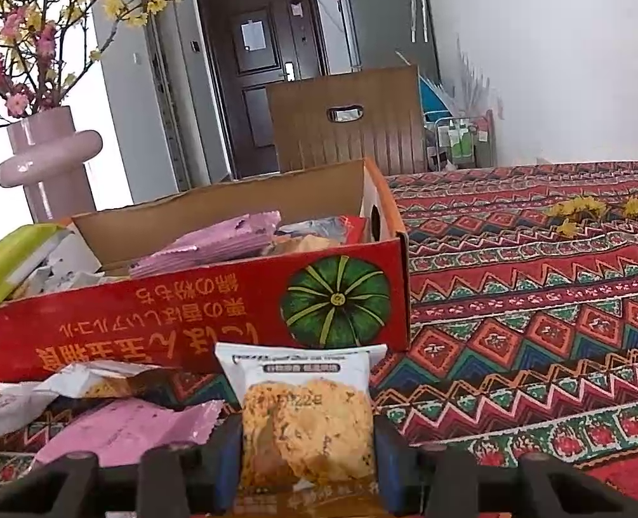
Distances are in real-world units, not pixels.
Query: The point at 502,307 and the point at 141,45: distance?
Result: 3.55 m.
Query: Does the point at 459,109 lie farther from the camera than the point at 502,307?
Result: Yes.
Query: Range to the point at 420,67?
Result: 2.85 m.
Query: What's the z-distance of the point at 403,397 from the camera?
Result: 0.23 m.
Query: distance from camera to the point at 202,432?
Result: 0.19 m.
